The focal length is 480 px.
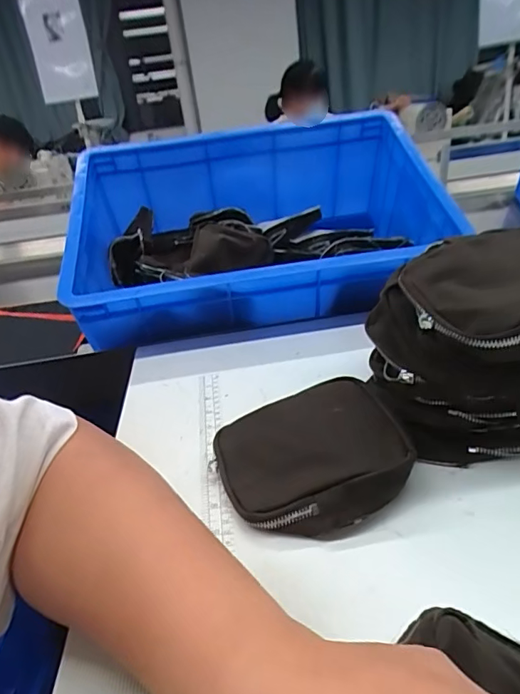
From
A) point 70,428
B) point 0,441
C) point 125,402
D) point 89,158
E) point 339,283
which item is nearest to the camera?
point 0,441

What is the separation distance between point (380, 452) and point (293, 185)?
657mm

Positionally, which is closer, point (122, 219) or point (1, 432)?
point (1, 432)

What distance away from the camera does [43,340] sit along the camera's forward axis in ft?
2.687

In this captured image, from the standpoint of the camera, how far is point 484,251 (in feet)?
1.211

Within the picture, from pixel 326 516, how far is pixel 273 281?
0.337 meters

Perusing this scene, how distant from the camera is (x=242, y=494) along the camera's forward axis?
1.122 ft

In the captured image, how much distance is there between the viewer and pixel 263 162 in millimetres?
844

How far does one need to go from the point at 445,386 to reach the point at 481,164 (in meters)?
0.874

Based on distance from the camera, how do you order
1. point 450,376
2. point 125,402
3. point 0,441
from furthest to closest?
point 125,402, point 450,376, point 0,441

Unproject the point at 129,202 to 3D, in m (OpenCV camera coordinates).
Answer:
(-0.217, -0.241, 0.799)

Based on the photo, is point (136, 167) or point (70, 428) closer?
point (70, 428)

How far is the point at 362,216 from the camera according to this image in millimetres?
906

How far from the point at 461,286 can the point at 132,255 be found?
503mm

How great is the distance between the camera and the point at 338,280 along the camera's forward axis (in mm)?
601

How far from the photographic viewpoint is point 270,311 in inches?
24.37

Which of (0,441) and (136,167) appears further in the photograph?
(136,167)

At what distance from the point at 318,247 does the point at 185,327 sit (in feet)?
0.827

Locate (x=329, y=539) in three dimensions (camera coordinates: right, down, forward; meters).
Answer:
(0.045, 0.125, 0.312)

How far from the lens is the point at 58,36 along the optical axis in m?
1.386

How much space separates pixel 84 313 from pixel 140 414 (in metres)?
0.153

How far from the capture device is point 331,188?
2.850 feet

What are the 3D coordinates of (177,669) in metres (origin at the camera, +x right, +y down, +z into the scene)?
(-0.034, 0.131, 0.196)
